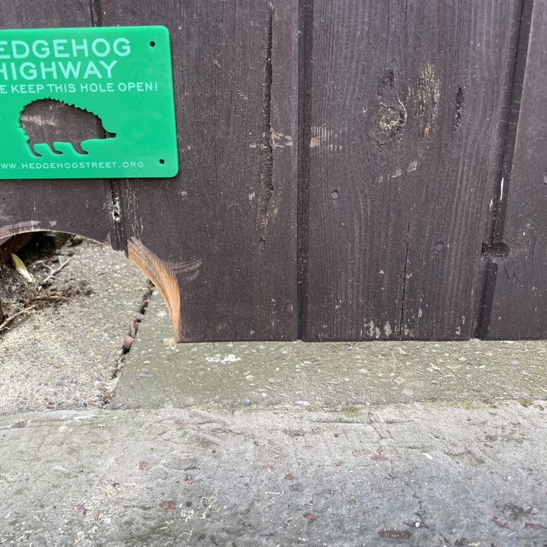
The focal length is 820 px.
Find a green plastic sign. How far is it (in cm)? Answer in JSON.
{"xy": [66, 89], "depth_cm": 45.8}
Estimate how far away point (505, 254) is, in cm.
49.8
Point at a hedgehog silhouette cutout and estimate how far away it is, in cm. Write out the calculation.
Position in the image: (60, 126)
Edges: (20, 121), (114, 134)
Size in the image = sqrt((114 - 20)^2 + (134 - 121)^2) = 95 px
Physical size ≈ 5.5 cm
Distance = focal length * physical size / size in the image = 820 * 5.5 / 95 = 47.5 cm
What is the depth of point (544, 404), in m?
0.579
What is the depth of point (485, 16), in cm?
45.4
